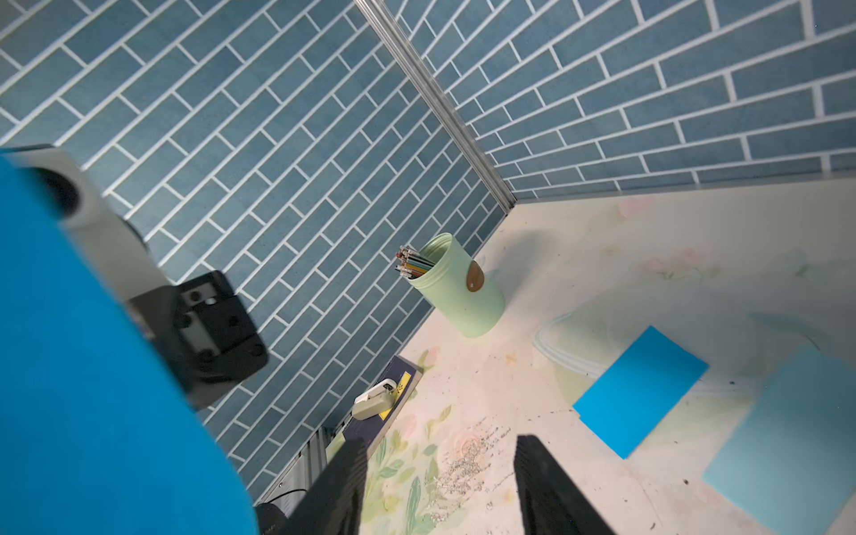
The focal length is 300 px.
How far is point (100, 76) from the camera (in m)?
0.481
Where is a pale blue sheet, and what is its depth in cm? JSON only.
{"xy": [787, 440], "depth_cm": 22.9}
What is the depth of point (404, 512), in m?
0.416
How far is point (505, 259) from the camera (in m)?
0.642
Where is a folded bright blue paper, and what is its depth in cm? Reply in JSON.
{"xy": [641, 391], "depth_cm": 30.6}
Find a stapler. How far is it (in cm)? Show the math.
Pixel: (375, 398)
Opposite edges: (352, 415), (397, 389)
Size in the image = √((397 - 352)² + (415 - 389)²) = 52 px
Physical size ≈ 10.3 cm
Depth = focal length · physical size / size in the image = 300 · 10.3 / 52 = 59.4 cm
